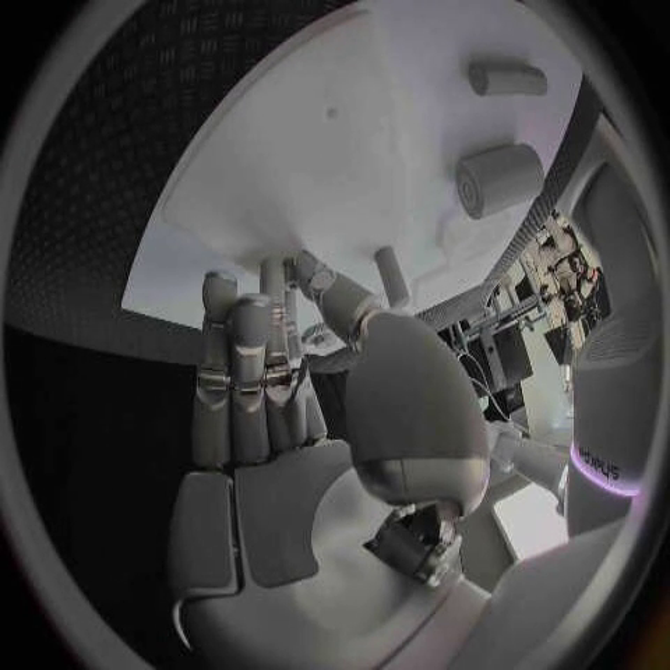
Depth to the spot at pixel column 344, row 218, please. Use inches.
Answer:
About 4.0 in.
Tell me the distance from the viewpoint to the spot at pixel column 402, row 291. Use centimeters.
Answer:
About 12.3 cm.
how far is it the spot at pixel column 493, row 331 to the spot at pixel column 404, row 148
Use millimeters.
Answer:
About 1371 mm.
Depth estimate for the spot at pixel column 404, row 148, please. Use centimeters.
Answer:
About 7.5 cm.
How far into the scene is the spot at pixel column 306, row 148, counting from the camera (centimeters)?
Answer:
About 6.5 cm.
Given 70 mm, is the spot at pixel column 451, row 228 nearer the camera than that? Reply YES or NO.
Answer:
NO.
